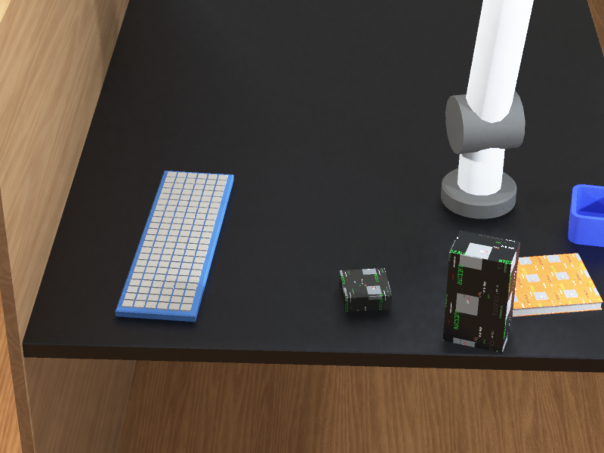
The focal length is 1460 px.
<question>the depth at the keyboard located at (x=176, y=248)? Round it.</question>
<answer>Around 249 centimeters</answer>
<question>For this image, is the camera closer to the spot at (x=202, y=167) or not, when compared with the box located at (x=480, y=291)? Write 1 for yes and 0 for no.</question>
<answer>0</answer>
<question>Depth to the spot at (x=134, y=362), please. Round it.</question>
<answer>Around 359 centimeters</answer>
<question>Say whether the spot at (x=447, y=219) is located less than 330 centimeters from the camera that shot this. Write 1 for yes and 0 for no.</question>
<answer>1</answer>
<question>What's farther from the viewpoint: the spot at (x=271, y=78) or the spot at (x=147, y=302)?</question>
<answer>The spot at (x=271, y=78)</answer>
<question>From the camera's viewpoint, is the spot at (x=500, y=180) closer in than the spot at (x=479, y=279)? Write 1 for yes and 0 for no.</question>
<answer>0</answer>
